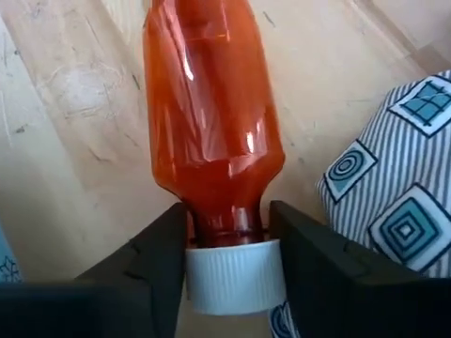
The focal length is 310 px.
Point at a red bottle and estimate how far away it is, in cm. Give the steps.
Pixel: (208, 112)
Edge pixels: (152, 160), (283, 151)
Size in the image = √((283 − 152)² + (160 − 151)²) = 131 px
Real size ≈ 4.1 cm
Depth = focal length × real size / size in the image = 310 × 4.1 / 131 = 9.7 cm
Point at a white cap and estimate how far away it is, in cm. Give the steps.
Pixel: (230, 276)
Edge pixels: (187, 284), (282, 274)
Size in the image = √((282 − 187)² + (284 − 274)²) = 96 px
Real size ≈ 2.7 cm
Depth = focal length × real size / size in the image = 310 × 2.7 / 96 = 8.7 cm
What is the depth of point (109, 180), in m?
0.110
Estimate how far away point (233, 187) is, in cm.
8.9
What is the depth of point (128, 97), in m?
0.118
